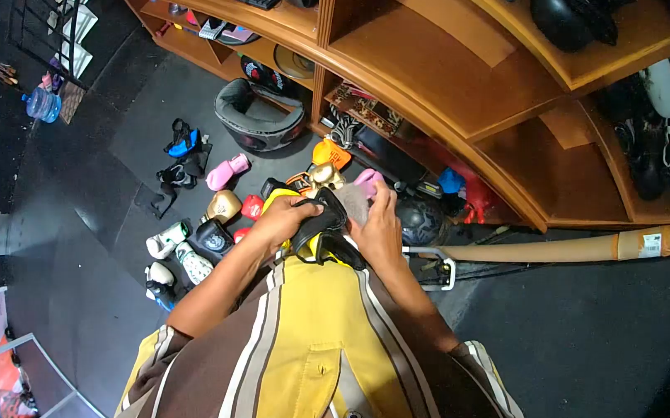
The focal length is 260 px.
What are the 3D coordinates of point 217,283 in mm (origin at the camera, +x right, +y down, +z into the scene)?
(-170, 112, 333)

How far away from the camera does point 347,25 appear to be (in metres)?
0.610

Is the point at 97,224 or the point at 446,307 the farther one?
the point at 97,224

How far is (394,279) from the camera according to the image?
39.7 centimetres

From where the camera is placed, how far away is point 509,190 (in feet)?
2.247

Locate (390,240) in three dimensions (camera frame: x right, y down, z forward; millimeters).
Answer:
(92, 53, 415)

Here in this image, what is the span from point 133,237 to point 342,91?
1532 millimetres

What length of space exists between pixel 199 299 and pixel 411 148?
0.936 metres

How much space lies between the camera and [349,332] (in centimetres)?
26.2

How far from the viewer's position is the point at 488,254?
0.967 metres

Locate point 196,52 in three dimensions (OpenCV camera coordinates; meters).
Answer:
(-0.925, -1.041, 1.278)

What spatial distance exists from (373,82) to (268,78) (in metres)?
0.779

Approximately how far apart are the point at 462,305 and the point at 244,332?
1024 millimetres

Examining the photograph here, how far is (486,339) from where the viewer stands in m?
0.728

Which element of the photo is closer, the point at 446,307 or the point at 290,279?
the point at 290,279

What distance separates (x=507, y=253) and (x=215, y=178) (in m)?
1.407

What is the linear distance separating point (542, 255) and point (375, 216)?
0.746 m

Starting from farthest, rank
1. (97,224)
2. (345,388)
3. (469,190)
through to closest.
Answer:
(97,224)
(469,190)
(345,388)

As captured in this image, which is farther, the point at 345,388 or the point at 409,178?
the point at 409,178

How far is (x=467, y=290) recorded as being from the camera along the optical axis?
100.7cm

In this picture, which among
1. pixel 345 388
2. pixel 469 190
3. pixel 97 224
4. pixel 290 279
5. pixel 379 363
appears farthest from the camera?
pixel 97 224

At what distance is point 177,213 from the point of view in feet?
4.367

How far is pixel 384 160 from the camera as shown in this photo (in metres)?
1.282
